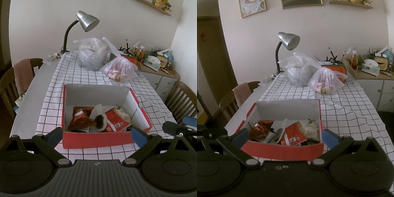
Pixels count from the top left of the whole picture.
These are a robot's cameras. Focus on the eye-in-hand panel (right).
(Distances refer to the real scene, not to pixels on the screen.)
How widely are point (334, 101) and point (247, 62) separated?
1017 mm

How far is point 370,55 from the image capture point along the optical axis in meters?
0.864

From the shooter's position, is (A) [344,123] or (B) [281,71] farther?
(B) [281,71]

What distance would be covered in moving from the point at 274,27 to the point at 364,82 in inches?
37.12

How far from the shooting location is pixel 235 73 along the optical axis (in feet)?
4.029

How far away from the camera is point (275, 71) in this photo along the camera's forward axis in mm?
1165

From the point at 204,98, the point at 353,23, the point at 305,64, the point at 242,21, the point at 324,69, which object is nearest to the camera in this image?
the point at 324,69

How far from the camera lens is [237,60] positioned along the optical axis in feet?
3.735

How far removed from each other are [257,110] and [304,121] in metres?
0.213

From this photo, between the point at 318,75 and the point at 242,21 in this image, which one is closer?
the point at 318,75

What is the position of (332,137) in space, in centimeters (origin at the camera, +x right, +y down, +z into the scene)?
(3.6, 3.7, 10.0)

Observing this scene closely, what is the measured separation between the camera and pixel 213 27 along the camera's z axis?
1.650 m

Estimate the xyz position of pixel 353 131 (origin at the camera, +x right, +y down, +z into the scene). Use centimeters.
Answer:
(23.1, 12.8, 39.3)

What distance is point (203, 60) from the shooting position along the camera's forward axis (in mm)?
1550

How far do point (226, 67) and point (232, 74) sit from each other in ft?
0.856

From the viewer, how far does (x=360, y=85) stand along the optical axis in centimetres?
78.0

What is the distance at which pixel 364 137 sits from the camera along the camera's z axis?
0.355 meters
